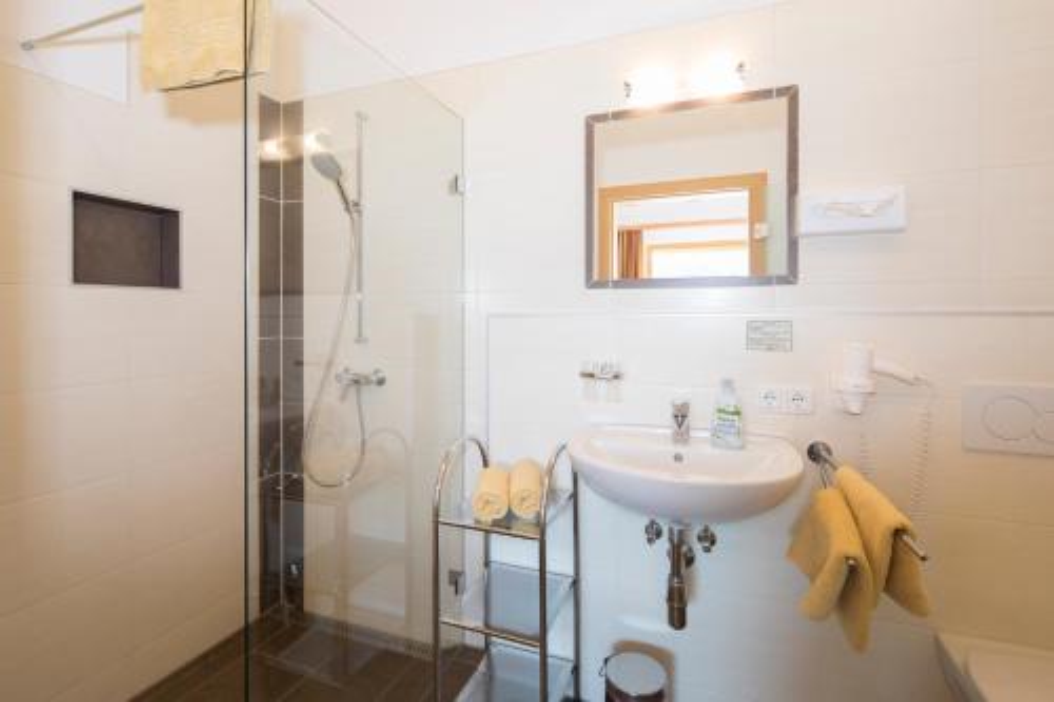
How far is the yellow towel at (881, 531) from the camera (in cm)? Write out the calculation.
Opposite edges: (858, 471), (917, 616)
Physical size ≈ 31.5 cm
Size in the image = √((917 − 858)² + (616 − 471)²) = 157 px
Focal length ≈ 490 px
Depth = focal length × physical size / size in the image = 490 × 31.5 / 157 = 98.3 cm
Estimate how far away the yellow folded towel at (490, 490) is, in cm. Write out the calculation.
Opposite edges: (491, 465), (490, 523)
Physical size ≈ 16.6 cm
Size in the image = √((491 − 490)² + (523 − 465)²) = 58 px
Depth = focal length × physical size / size in the image = 490 × 16.6 / 58 = 140.2 cm
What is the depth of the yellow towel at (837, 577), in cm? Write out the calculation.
Opposite edges: (817, 487), (859, 651)
Physical size ≈ 34.2 cm
Size in the image = √((859 − 817)² + (651 − 487)²) = 169 px
Depth = focal length × physical size / size in the image = 490 × 34.2 / 169 = 99.2 cm
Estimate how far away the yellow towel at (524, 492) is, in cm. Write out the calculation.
Opposite edges: (527, 458), (525, 520)
Physical size ≈ 17.4 cm
Size in the image = √((527 − 525)² + (520 − 458)²) = 62 px
Depth = focal length × physical size / size in the image = 490 × 17.4 / 62 = 137.5 cm
